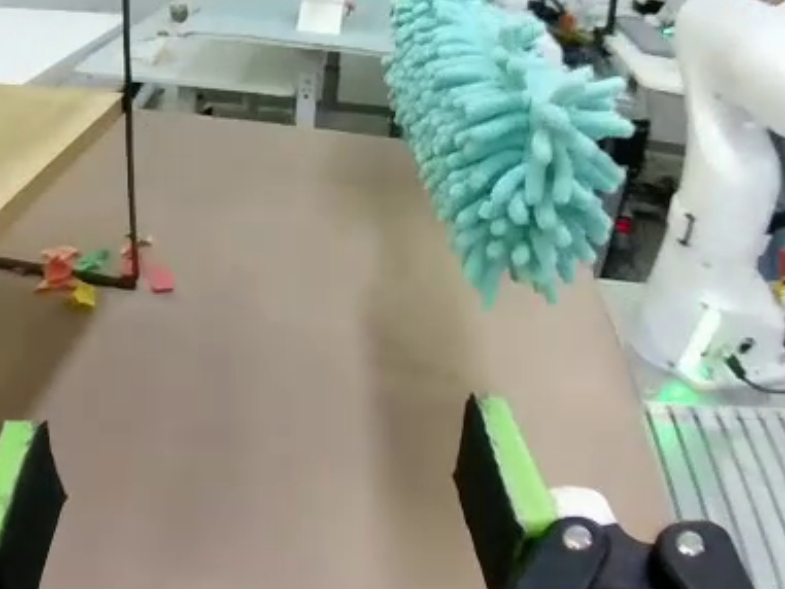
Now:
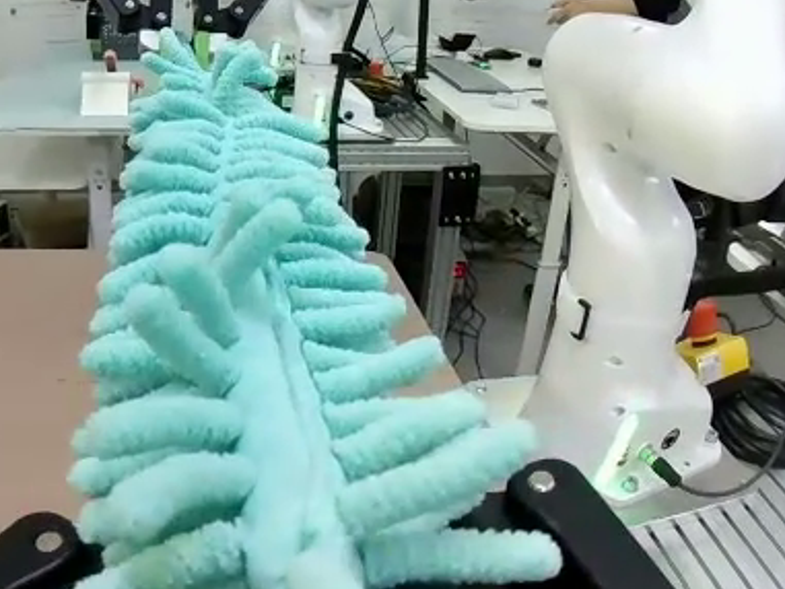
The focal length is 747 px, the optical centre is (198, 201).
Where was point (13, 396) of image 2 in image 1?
[260, 212]
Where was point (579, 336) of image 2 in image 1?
[684, 242]
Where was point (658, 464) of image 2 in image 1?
[731, 361]
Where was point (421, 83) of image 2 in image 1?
[608, 39]
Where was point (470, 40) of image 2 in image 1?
[660, 6]
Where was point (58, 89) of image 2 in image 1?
[276, 5]
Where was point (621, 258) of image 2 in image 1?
[718, 181]
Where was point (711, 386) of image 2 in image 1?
out of view
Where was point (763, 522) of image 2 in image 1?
out of view
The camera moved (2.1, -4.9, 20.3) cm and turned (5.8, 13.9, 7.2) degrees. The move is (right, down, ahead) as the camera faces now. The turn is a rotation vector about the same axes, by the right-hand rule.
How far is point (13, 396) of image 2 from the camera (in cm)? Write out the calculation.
Match in image 1: (260, 212)
Lens distortion: too large to triangulate
Estimated depth ≈ 49.1 cm
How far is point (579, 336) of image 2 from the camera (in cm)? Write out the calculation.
Match in image 1: (684, 242)
Lens distortion: too large to triangulate
Estimated depth ≈ 54.1 cm
